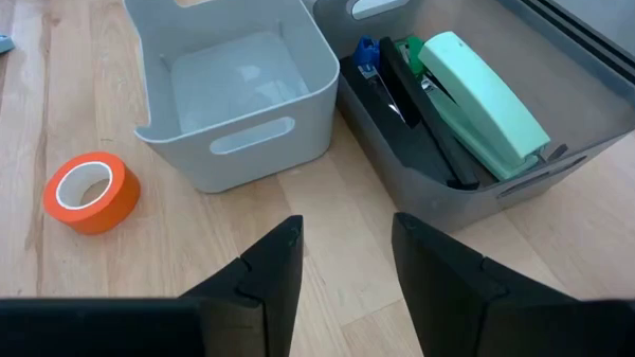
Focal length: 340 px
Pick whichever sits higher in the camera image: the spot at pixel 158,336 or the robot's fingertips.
the robot's fingertips
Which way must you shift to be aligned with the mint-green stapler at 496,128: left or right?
right
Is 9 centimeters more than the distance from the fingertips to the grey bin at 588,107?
no
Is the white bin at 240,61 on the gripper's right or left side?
left
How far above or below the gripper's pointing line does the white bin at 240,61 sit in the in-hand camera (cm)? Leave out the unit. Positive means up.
+3.5
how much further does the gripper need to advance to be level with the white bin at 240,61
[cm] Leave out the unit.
27.4
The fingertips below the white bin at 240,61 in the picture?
yes
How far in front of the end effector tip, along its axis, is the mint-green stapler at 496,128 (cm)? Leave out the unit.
13.6
